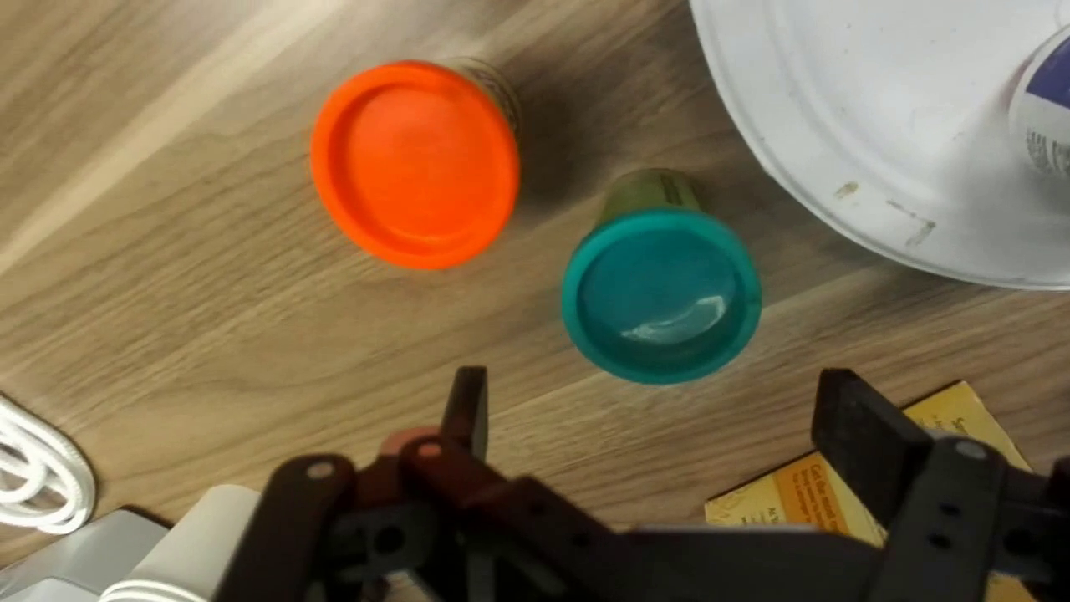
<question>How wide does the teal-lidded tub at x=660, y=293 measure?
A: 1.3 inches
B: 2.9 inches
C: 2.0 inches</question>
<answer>C</answer>
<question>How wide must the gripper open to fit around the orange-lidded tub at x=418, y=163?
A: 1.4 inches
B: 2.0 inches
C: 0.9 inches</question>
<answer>B</answer>
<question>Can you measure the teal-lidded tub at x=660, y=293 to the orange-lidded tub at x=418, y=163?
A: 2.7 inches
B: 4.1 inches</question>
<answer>A</answer>
